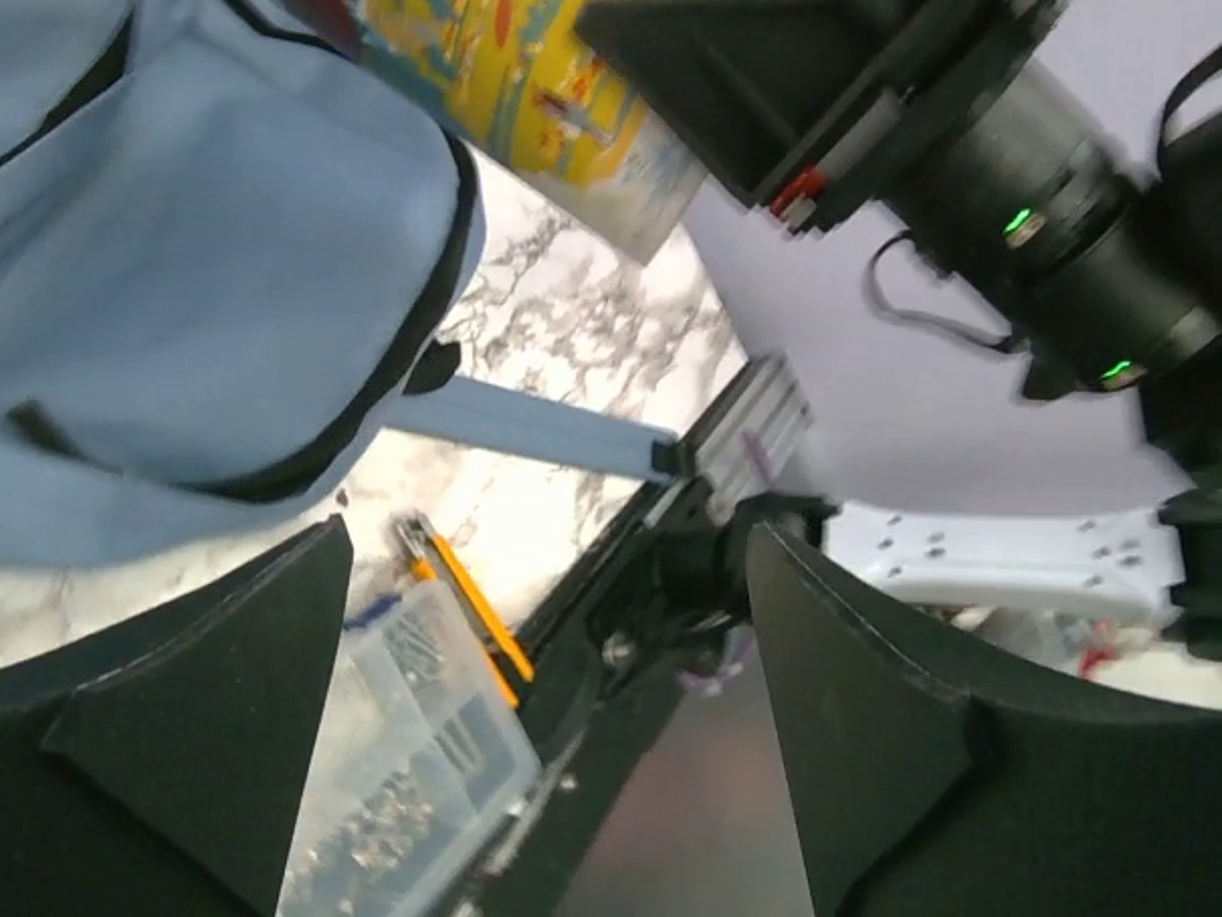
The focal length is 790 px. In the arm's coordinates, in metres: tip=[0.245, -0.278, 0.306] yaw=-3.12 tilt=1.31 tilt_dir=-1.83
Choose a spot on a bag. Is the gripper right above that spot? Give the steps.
Bag: at (205, 241)
Spot straight below the gripper: (89, 630)
Gap right in the picture ~ 0.000 m
Gap up in the picture ~ 0.164 m
Picture right, in the arm's axes = (cos(yaw), sin(yaw)) = (cos(-3.12), sin(-3.12)) = (-1.000, -0.022)
Picture up, in the arm's axes = (-sin(yaw), cos(yaw)) = (0.022, -1.000)
Move = gap right * picture right + gap up * picture up = 0.000 * (-1.000, -0.022) + 0.164 * (0.022, -1.000) = (0.004, -0.164) m
Goal = tip + move = (0.245, -0.278) + (0.004, -0.164) = (0.249, -0.442) m
Distance to move = sqrt(0.004**2 + (-0.164)**2) = 0.164 m
Lined up (within 0.02 m)? 0.164 >= 0.02, so no
